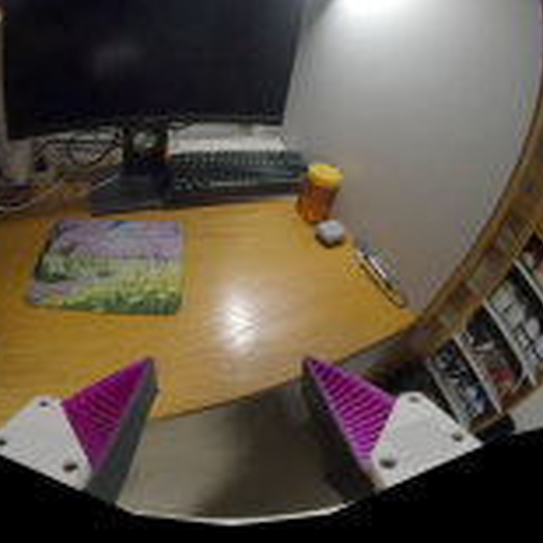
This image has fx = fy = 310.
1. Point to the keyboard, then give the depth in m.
(218, 173), 0.638 m
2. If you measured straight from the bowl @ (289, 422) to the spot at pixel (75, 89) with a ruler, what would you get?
Bowl not visible
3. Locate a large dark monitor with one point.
(148, 40)
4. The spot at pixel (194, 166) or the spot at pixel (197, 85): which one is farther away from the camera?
The spot at pixel (194, 166)
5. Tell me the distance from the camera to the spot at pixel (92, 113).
0.409 m
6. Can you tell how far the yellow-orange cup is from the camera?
0.636 m
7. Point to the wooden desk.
(243, 306)
